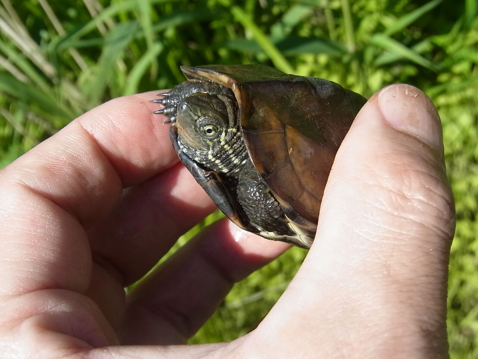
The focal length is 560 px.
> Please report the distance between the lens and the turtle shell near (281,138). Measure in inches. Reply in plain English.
The turtle shell near (281,138) sits about 4.7 inches away.
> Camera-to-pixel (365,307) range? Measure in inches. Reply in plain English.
Looks like 3.8 inches.
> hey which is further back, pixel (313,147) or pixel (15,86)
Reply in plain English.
That's pixel (15,86).
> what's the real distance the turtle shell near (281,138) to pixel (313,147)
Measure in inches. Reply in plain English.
I get 0.3 inches.
